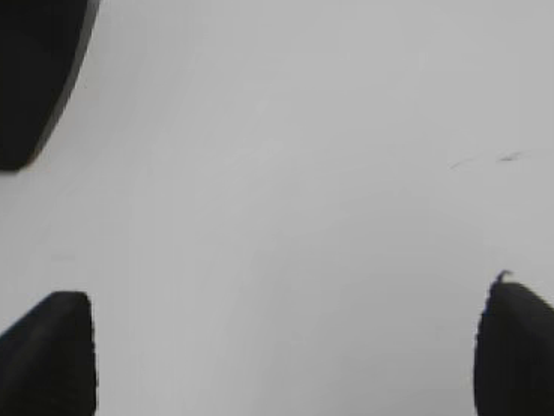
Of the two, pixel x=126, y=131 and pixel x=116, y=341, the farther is pixel x=126, y=131.
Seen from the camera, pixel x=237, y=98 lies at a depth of 40.4 centimetres.
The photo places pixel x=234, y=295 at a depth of 34.0 centimetres.
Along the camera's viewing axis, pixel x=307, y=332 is 32.8 centimetres out.
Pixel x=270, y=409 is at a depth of 31.1 centimetres.
